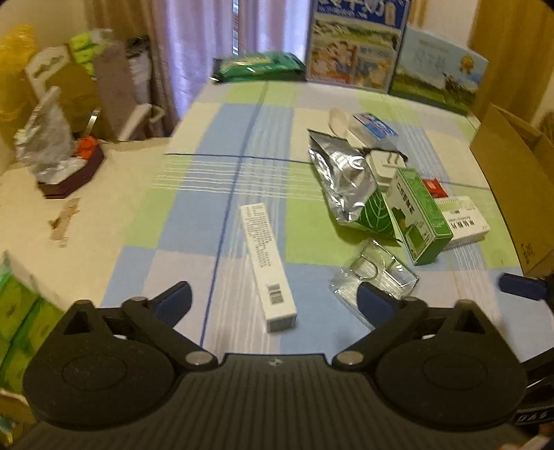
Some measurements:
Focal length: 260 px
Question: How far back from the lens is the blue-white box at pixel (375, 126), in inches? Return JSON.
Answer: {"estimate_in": 16.1}

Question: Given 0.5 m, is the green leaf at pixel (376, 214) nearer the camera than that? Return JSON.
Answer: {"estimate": true}

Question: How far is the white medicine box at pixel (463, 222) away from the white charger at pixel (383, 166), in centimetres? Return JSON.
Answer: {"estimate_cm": 14.6}

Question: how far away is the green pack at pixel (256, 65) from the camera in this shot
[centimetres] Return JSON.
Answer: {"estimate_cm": 52.8}

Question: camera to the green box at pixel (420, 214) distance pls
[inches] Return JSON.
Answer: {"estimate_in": 10.4}

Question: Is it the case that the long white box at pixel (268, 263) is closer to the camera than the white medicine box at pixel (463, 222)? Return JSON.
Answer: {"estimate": true}

